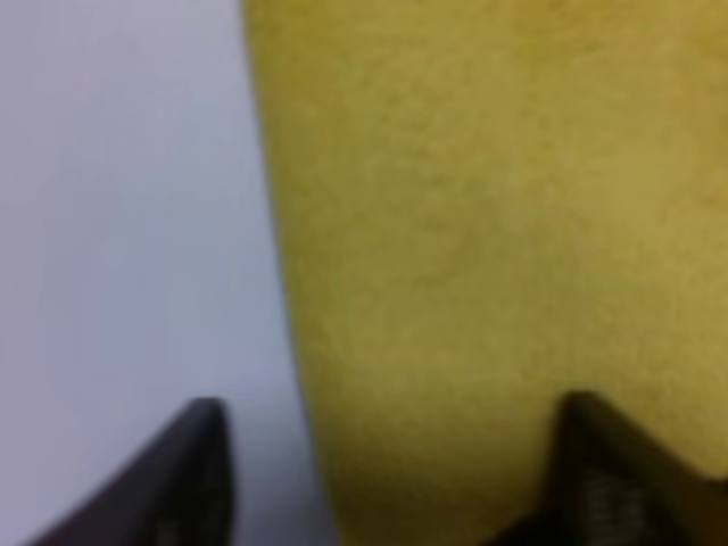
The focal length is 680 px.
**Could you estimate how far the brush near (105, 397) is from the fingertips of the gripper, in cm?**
This image doesn't seem to have a brush in it.

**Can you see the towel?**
Yes.

